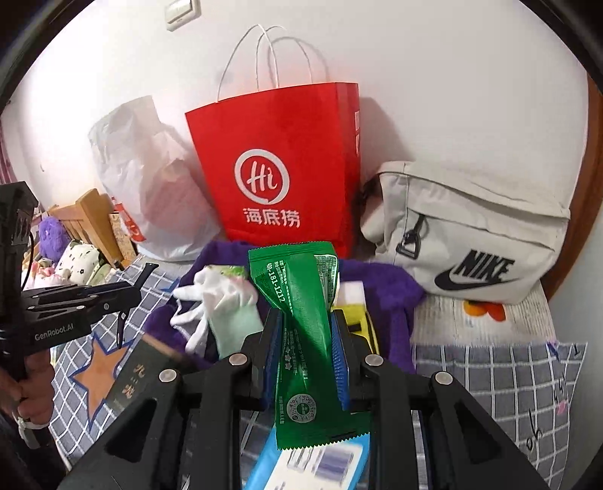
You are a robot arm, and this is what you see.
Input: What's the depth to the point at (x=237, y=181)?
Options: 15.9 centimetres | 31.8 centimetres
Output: 31.8 centimetres
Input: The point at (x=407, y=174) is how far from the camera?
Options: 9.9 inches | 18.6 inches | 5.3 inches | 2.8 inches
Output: 9.9 inches
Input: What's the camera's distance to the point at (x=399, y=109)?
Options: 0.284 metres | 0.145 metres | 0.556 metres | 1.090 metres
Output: 0.284 metres
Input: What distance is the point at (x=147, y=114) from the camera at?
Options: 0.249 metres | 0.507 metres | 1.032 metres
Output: 0.249 metres
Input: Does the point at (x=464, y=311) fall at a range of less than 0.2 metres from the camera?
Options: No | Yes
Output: No
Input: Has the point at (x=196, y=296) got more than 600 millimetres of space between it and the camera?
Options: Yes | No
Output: No
